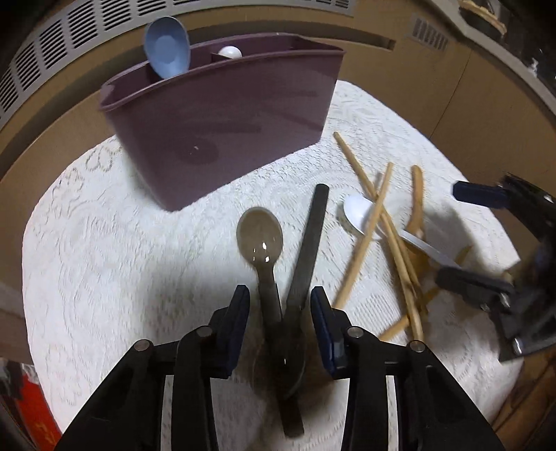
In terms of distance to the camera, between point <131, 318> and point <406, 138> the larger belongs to point <406, 138>.
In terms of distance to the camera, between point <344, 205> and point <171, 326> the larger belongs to point <344, 205>.
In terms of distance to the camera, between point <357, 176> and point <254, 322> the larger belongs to point <357, 176>.
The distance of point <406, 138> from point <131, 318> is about 14.2 inches.
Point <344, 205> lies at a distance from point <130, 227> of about 7.2 inches.
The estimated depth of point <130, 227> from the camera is 5.9 inches.
